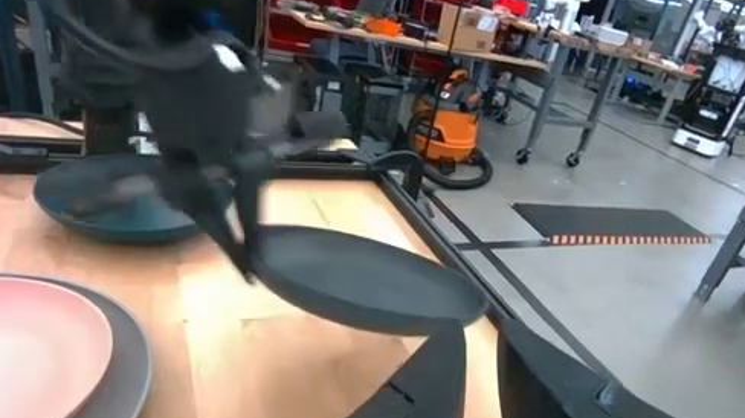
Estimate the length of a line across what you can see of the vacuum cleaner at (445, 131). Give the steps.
Actual size ≈ 47.2 cm
Edge pixels: (407, 137), (478, 127)
Apparent size = sqrt((478 - 407)^2 + (137 - 127)^2) = 72 px
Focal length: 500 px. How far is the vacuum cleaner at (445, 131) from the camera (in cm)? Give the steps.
Distance from the camera = focal length * actual size / apparent size = 500 * 47.2 / 72 = 327.8 cm
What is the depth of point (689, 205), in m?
3.804
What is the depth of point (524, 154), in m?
3.691
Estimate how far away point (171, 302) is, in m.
0.442
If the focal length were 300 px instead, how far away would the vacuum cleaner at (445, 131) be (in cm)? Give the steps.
Distance from the camera = focal length * actual size / apparent size = 300 * 47.2 / 72 = 196.7 cm
